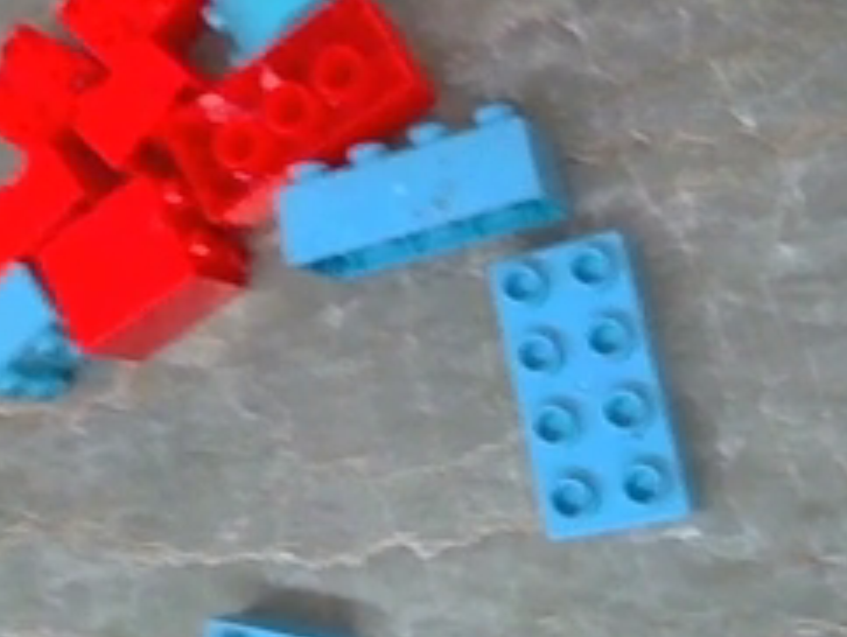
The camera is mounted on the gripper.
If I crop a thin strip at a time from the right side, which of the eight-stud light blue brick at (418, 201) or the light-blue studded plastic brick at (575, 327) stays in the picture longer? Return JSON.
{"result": "the eight-stud light blue brick"}
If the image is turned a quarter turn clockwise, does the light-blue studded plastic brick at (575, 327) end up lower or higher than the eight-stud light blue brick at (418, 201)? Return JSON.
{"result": "lower"}
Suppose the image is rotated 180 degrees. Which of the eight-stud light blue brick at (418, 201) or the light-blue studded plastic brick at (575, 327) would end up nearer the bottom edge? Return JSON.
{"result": "the eight-stud light blue brick"}
